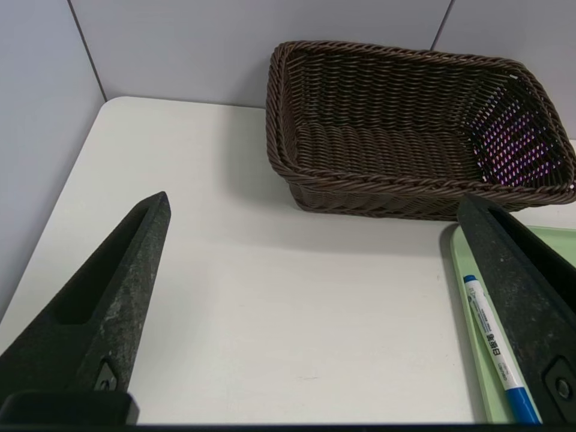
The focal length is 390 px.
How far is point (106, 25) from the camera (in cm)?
43.9
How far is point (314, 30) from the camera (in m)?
0.43
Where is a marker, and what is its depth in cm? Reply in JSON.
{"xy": [502, 359], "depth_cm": 34.1}
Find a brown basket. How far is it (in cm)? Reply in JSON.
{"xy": [406, 128], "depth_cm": 50.2}
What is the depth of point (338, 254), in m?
0.41
